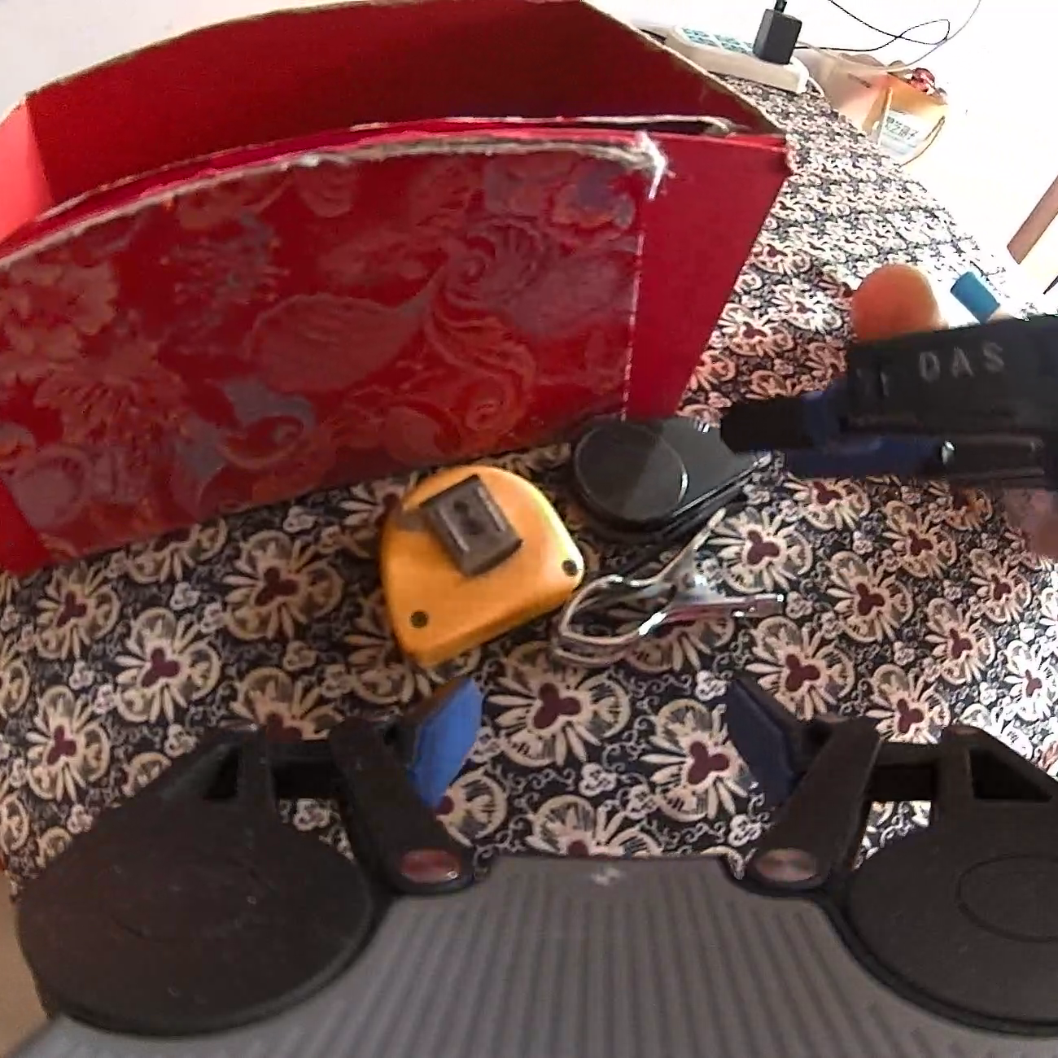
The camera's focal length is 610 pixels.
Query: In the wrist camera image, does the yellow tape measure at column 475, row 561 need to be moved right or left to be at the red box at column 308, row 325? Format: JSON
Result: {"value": "left"}
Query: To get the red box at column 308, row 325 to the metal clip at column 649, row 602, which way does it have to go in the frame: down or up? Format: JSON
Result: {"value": "down"}
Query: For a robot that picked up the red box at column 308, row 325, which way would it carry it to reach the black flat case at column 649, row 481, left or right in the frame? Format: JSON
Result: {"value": "right"}
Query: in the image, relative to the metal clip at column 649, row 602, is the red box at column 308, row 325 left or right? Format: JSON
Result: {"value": "left"}
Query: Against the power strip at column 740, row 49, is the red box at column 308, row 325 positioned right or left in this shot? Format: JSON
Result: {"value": "left"}
